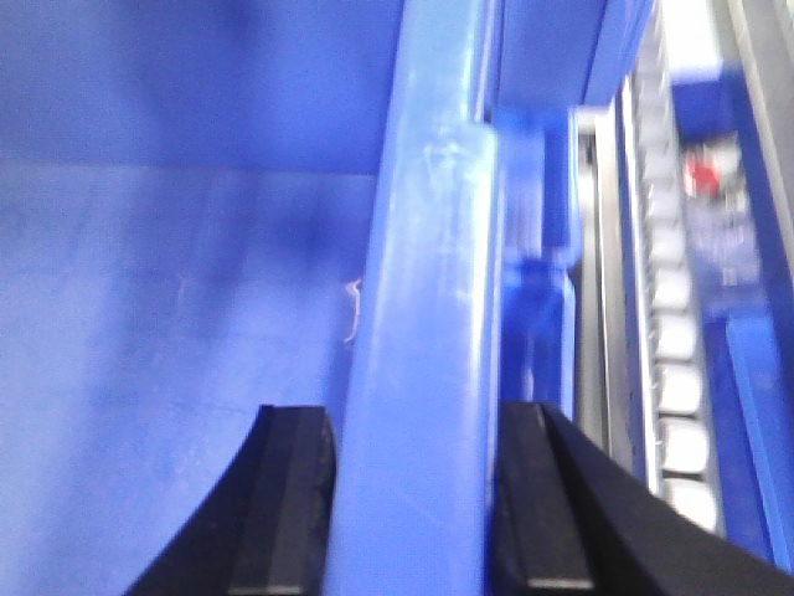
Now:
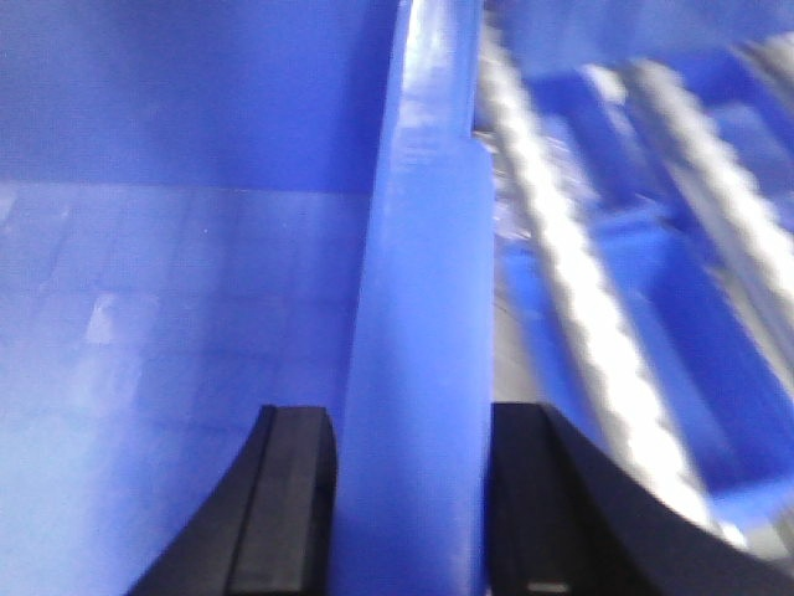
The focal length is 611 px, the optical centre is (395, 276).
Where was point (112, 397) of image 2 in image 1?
[208, 395]
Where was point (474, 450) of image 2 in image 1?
moved
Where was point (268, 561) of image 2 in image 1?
on the gripper
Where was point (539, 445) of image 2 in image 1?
on the gripper
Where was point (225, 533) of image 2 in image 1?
on the gripper
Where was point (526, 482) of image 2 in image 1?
on the gripper
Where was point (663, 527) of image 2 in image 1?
on the gripper
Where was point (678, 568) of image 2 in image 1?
on the gripper
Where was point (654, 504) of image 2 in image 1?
on the gripper
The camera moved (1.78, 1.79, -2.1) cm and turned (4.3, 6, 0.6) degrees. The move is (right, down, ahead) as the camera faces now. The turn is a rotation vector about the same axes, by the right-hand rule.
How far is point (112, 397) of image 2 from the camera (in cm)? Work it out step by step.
Same point in image 1: (208, 395)
Lens distortion: small
Corrected for the turn = (208, 395) rotated by (-4.3, -6, -0.6) degrees = (133, 452)
Parallax in y = 452 - 397 = 55 px
Pixels from centre = 452 - 276 = 176 px
Depth = (focal length · move down - pixels from centre · move ahead) / parallax = (611 · 1.79 - 176 · (-2.1)) / 55 = (1093.69 - (-369.6)) / 55 = 1463.29 / 55 = 26.6 cm
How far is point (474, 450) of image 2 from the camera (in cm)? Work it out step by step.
Same point in image 1: it moved, so can't triangulate
Depth by eye ≈ 9.8 cm
